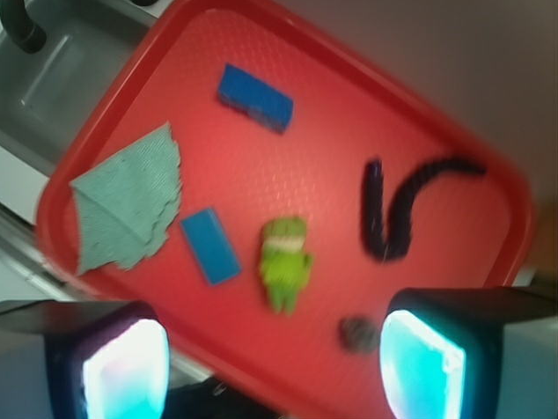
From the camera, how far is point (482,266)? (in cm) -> 31.6 cm
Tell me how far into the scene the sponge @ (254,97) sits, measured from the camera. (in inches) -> 11.0 in
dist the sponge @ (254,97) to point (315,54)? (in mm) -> 82 mm
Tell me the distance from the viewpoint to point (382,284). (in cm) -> 30.0 cm
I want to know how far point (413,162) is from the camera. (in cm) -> 31.1 cm
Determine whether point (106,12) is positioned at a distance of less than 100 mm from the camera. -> no
